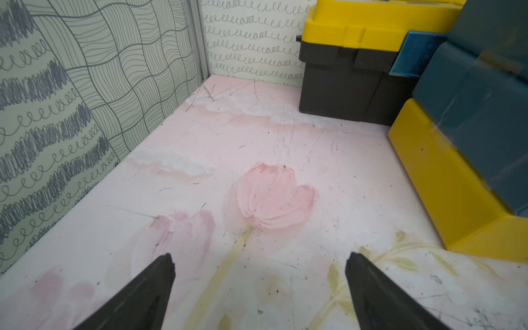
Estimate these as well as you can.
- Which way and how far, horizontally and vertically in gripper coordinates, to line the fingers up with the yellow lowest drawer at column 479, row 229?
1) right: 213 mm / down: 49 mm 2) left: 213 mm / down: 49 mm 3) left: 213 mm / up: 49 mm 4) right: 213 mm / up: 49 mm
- 1
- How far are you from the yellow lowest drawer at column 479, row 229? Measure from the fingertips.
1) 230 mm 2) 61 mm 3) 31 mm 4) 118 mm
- 1
